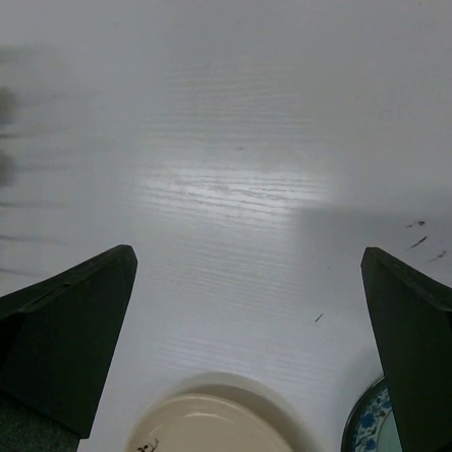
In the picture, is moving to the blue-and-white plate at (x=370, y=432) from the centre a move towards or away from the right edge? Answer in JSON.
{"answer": "towards"}
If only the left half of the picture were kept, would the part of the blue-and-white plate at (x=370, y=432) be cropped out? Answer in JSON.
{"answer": "yes"}
